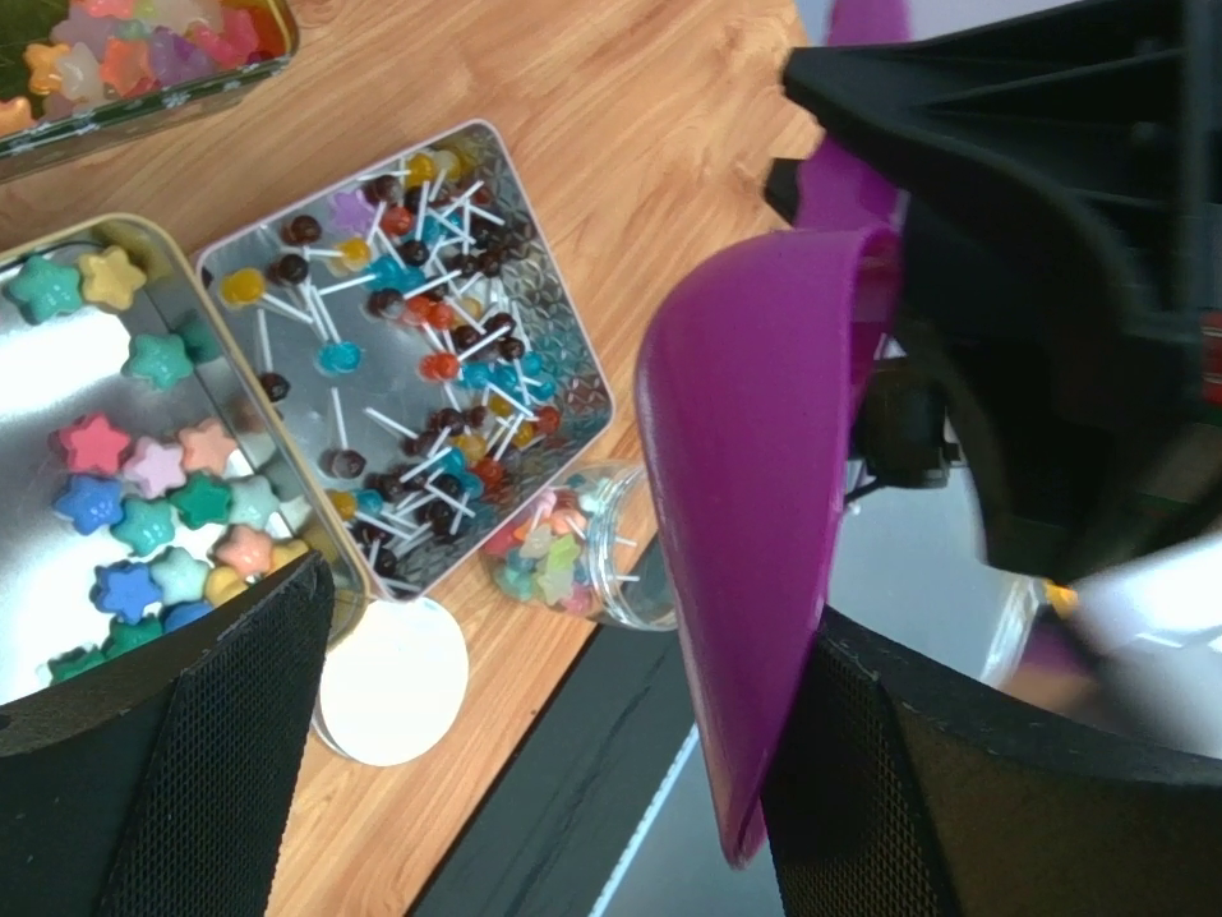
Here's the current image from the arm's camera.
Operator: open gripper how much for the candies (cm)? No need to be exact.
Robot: 2 cm
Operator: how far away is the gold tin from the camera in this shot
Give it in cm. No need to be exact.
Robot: 30 cm
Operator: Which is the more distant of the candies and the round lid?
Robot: The round lid
